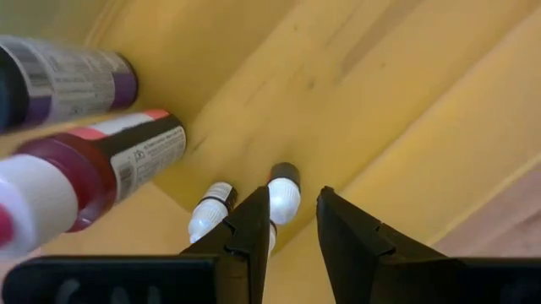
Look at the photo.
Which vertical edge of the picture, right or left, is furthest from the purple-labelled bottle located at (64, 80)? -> right
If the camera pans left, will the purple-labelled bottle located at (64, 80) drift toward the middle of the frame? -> yes
